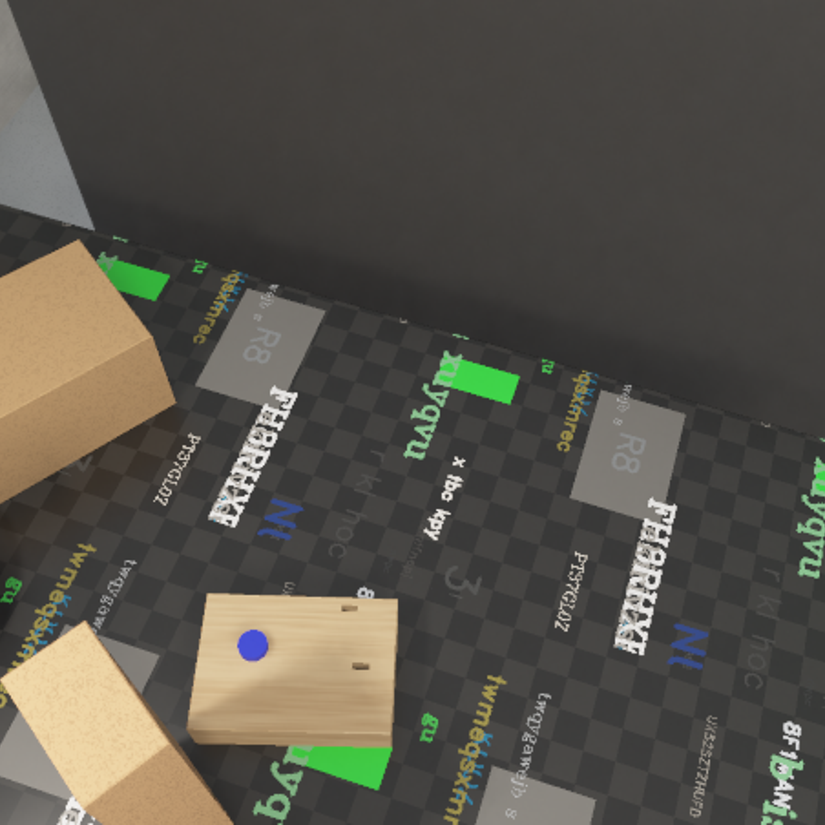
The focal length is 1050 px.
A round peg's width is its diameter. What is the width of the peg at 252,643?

1.9 centimetres.

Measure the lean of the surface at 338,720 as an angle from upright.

90 degrees.

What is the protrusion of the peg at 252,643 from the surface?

0.7 centimetres.

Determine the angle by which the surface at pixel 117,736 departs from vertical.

90 degrees.

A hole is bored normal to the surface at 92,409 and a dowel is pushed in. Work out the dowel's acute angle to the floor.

0 degrees.

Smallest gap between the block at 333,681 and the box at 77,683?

0.9 centimetres.

